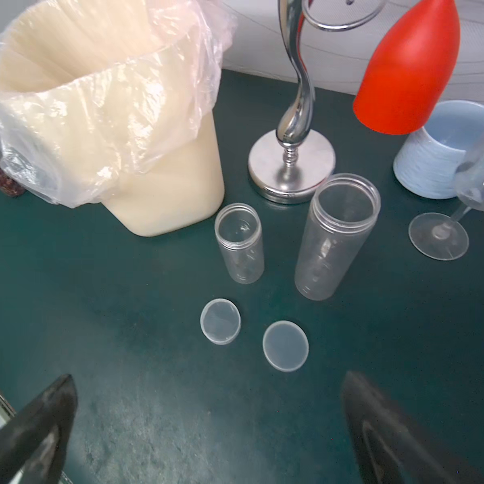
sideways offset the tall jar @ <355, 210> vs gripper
I'd say 13.5 cm right.

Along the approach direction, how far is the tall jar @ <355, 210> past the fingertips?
Roughly 17.5 cm.

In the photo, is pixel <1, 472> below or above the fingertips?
In the photo, pixel <1, 472> is below the fingertips.

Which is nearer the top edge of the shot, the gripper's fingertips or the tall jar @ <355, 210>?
The tall jar @ <355, 210> is nearer the top of the shot than the gripper's fingertips.

